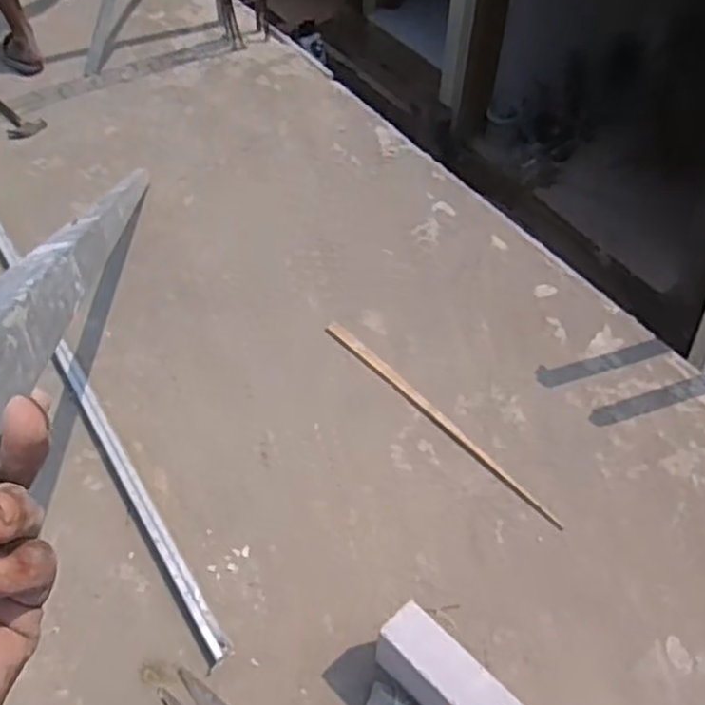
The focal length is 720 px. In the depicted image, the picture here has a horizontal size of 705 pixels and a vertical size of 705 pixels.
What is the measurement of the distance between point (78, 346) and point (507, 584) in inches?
42.95

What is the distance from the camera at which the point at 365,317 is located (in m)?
1.74

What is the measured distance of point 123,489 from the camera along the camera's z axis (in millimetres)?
1438

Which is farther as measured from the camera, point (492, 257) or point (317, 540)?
point (492, 257)

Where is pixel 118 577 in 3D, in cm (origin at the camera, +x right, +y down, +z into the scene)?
(-45.4, 43.6, 133.4)

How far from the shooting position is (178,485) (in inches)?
57.40

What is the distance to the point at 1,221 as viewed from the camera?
6.226 feet

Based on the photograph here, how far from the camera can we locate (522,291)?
1812mm

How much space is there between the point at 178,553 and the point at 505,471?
2.245 feet

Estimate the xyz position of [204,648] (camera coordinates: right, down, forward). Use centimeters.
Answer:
(-26.6, 53.4, 124.4)

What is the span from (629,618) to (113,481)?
40.46 inches

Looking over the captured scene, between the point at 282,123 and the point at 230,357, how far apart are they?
0.87 metres

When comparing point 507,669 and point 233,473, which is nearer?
point 507,669

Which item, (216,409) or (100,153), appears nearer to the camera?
(216,409)

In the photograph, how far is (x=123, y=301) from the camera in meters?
1.73

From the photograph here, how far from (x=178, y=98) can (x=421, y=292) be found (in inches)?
42.28

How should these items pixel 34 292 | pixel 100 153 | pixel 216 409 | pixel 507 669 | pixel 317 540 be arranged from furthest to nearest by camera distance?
1. pixel 100 153
2. pixel 216 409
3. pixel 317 540
4. pixel 507 669
5. pixel 34 292

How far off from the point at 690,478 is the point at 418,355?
0.60 m

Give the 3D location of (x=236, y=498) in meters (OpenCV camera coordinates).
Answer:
(-0.240, 0.300, 1.451)

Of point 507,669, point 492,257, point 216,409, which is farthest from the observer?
point 492,257

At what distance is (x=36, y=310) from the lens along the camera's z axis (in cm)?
33.8

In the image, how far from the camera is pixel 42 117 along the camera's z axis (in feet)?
7.37

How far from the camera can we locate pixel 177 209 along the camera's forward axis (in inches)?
77.63
